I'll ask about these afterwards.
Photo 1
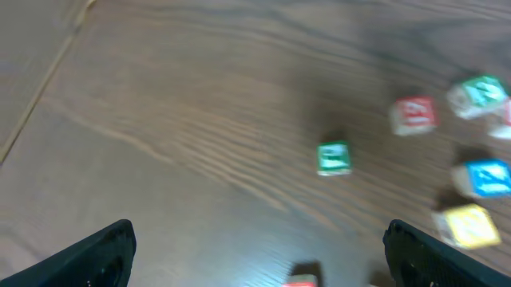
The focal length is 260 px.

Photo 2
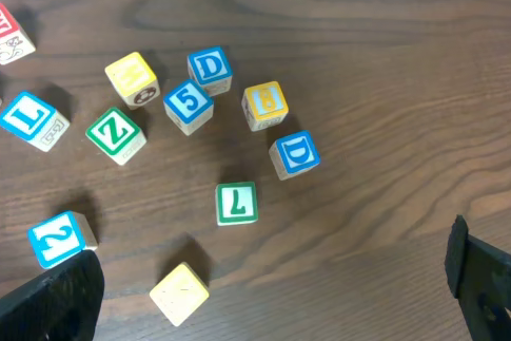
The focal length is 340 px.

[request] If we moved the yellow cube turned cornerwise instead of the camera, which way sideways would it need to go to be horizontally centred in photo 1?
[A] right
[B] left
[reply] B
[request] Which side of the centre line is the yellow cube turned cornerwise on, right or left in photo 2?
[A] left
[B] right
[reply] A
